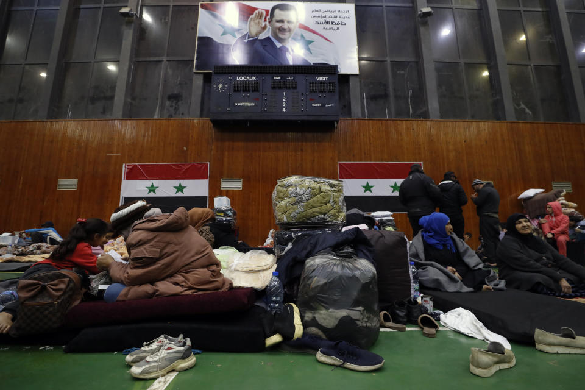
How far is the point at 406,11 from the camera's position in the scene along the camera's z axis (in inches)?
334

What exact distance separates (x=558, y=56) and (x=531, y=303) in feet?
31.9

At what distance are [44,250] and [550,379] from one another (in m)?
6.51

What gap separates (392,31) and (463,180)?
16.1 ft

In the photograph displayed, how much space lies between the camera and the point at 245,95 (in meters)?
6.10

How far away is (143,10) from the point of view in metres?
8.48

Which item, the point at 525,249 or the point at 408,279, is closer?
the point at 408,279

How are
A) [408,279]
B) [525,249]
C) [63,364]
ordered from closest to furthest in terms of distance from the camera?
[63,364] → [408,279] → [525,249]

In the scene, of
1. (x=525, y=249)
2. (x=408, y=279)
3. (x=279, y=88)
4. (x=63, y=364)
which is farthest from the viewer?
(x=279, y=88)

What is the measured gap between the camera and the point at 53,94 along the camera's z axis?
780 cm

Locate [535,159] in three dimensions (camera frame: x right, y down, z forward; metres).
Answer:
(5.74, -0.83, 6.71)

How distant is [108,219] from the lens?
20.4 ft

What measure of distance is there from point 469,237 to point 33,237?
28.4 ft

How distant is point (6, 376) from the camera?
4.84 ft

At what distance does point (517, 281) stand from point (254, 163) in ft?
16.7

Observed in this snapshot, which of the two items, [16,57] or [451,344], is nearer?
[451,344]

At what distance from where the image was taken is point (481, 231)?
4996 mm

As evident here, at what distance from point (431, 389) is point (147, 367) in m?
1.40

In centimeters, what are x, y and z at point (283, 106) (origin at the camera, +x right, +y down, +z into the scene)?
(-19, -190, 609)

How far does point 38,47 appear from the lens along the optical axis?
330 inches

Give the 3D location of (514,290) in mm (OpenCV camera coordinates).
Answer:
(2267, 982, 2904)

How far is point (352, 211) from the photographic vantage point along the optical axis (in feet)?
12.5
